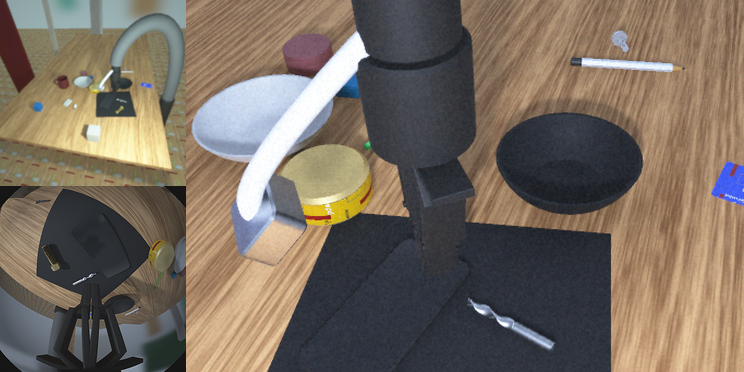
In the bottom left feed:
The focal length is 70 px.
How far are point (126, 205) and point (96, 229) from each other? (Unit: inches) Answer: 3.2 inches
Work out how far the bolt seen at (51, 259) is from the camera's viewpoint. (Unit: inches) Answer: 5.5 inches
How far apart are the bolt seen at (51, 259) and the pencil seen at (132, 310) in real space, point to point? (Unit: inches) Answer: 19.1 inches
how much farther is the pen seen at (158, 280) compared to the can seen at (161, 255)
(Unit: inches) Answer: 3.7 inches
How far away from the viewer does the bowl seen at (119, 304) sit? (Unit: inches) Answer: 11.6 inches
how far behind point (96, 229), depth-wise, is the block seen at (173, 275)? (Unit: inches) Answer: 2.2 inches
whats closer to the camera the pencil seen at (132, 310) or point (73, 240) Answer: point (73, 240)
